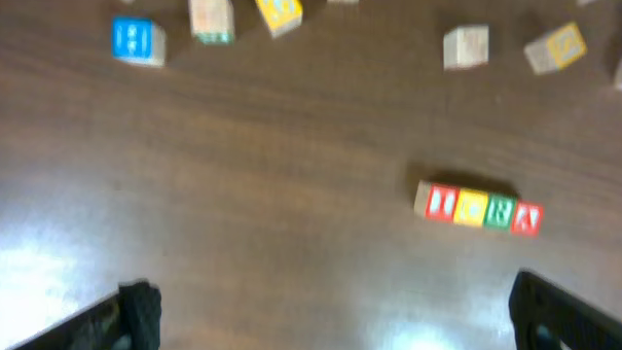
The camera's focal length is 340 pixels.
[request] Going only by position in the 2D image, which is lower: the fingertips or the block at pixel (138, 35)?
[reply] the fingertips
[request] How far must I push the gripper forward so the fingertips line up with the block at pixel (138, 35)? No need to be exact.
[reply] 0.22 m
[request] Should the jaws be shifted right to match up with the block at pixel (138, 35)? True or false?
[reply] false
